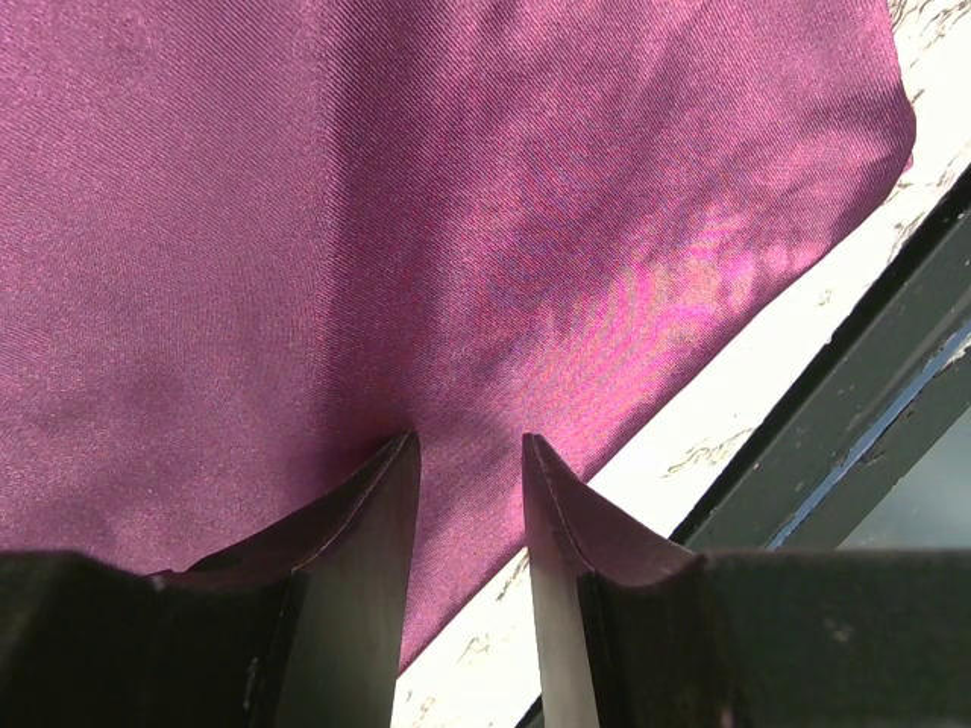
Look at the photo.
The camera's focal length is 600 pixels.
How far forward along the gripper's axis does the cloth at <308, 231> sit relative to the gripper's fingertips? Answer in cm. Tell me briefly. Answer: 0.8 cm in the pointing direction.
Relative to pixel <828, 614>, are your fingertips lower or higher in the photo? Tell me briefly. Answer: In the photo, the fingertips appear higher than pixel <828, 614>.
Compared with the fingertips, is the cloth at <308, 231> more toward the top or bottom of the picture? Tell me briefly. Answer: The cloth at <308, 231> is closer to the top edge than the fingertips.
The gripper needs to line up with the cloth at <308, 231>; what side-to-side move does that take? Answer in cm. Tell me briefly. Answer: Probably 2.7 cm left.
